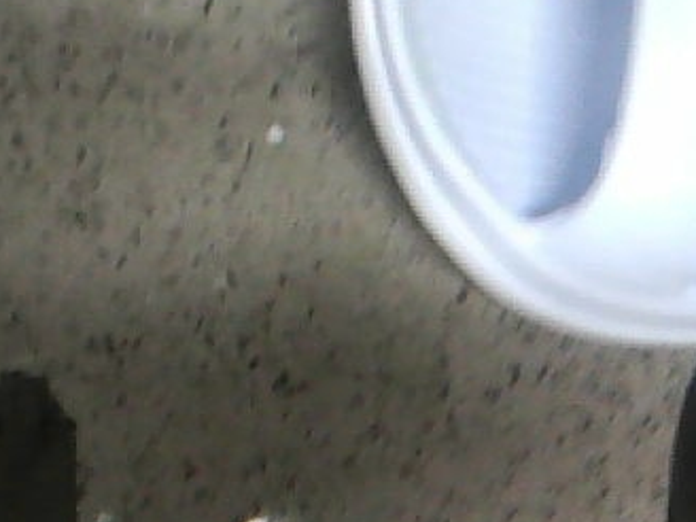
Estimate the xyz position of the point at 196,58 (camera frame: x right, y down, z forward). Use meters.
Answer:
(-0.029, -0.039, 0.199)

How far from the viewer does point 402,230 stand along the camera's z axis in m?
0.21

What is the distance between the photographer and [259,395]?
7.81 inches

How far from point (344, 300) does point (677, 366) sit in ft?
0.26

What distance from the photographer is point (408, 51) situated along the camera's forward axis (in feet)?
0.60

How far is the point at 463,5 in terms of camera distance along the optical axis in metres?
0.20

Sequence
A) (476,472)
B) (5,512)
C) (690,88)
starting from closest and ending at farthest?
1. (5,512)
2. (690,88)
3. (476,472)

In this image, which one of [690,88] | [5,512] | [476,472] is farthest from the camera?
[476,472]

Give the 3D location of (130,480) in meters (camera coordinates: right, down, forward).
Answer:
(-0.039, 0.039, 0.190)

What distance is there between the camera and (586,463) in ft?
0.72

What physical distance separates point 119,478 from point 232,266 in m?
0.04

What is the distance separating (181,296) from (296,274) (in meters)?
0.02

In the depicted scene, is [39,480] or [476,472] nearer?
[39,480]

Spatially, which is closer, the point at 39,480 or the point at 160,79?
the point at 39,480

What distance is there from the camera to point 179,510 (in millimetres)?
192

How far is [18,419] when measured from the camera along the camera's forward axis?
0.10 m

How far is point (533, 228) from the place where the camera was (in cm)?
19.2

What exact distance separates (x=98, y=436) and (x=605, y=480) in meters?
0.10

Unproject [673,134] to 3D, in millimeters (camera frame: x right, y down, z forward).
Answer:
(58, -23, 184)

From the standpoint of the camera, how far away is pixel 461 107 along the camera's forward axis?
0.19m

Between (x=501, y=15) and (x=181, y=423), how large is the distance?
0.10 metres

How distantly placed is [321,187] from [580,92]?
54 millimetres
